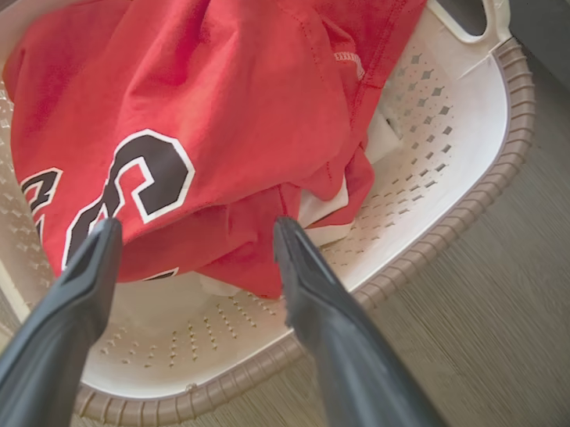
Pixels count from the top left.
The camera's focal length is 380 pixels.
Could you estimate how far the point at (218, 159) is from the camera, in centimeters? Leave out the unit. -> 17.2
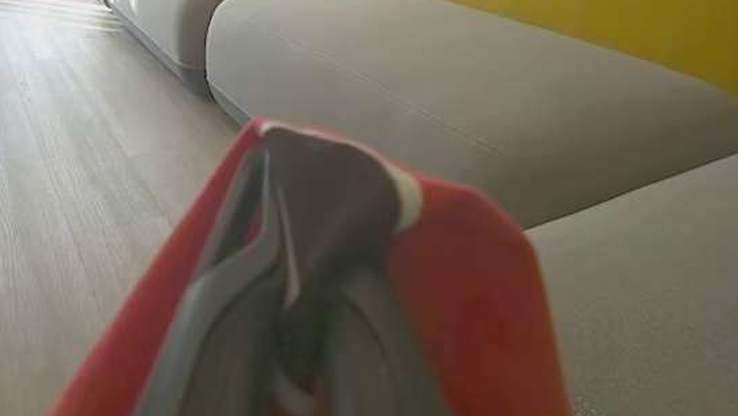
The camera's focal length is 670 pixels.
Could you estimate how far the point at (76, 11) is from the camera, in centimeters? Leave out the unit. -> 283.6
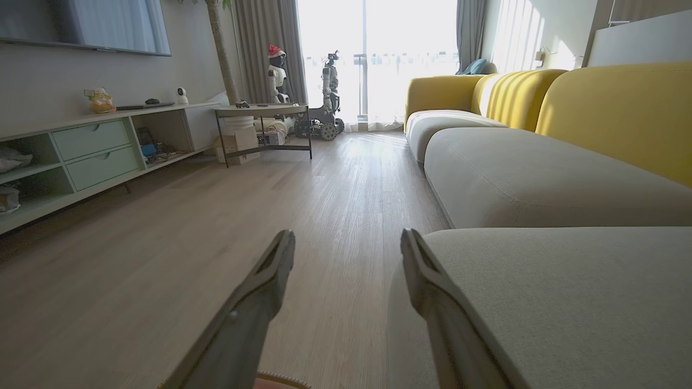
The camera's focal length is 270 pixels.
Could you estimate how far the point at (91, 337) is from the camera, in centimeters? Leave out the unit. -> 72.6
